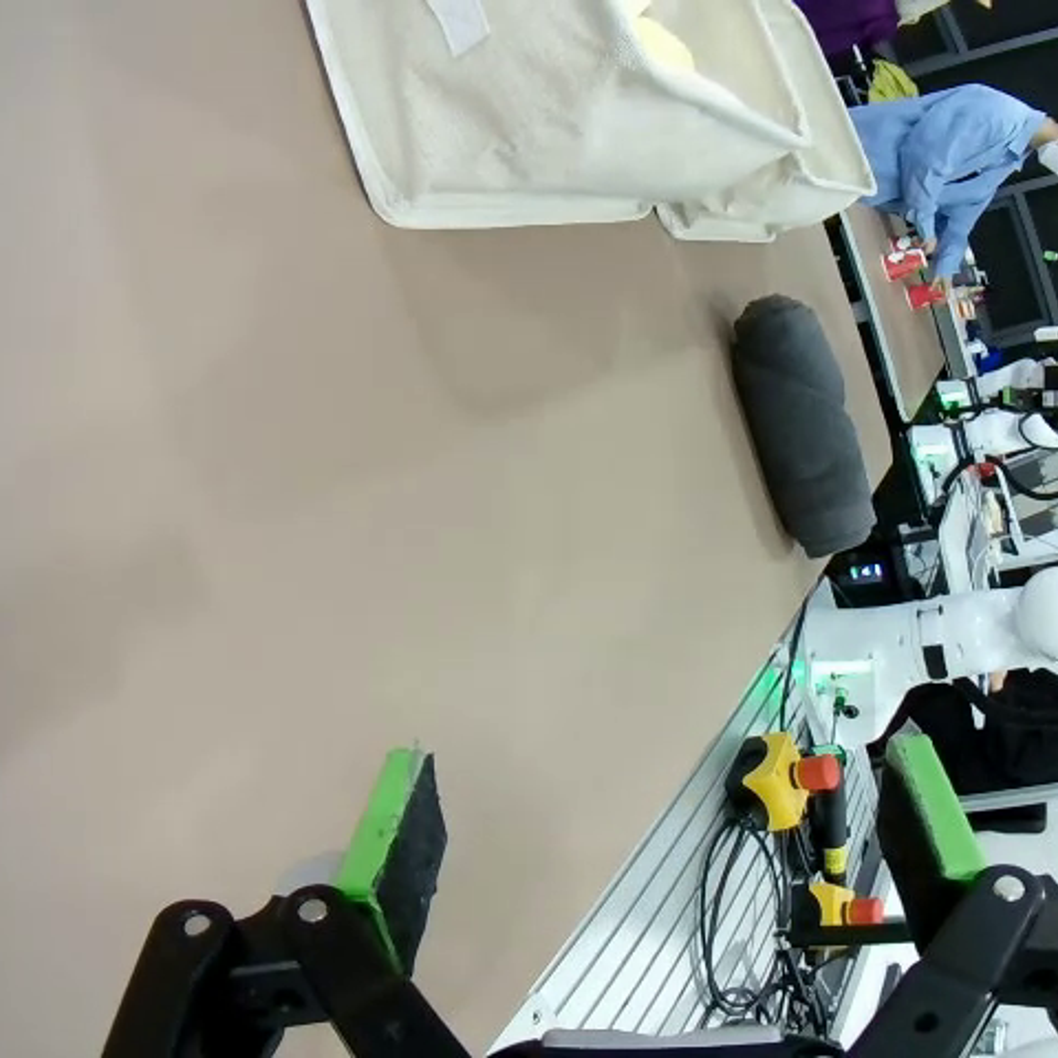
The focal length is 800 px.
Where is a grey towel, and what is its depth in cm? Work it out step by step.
Position in the image: (805, 417)
Edges: (761, 297), (841, 552)
Apparent size = √((841 - 761)² + (552 - 297)²) = 267 px
Actual size ≈ 21.5 cm
Depth = focal length · actual size / apparent size = 800 · 21.5 / 267 = 64.4 cm
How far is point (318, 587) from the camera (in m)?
0.258
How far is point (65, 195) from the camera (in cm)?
18.6
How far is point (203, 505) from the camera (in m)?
0.224
